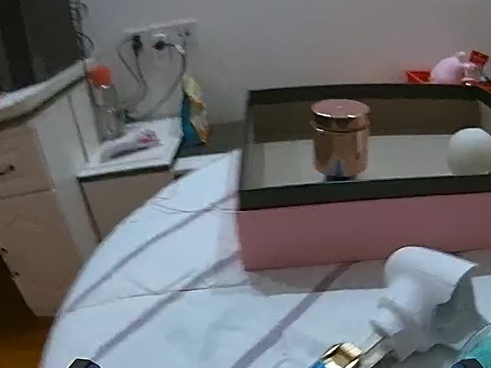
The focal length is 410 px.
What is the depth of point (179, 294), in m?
0.255
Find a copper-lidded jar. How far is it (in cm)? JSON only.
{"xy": [339, 122], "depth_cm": 29.7}
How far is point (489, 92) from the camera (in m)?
0.397
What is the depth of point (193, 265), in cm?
27.8
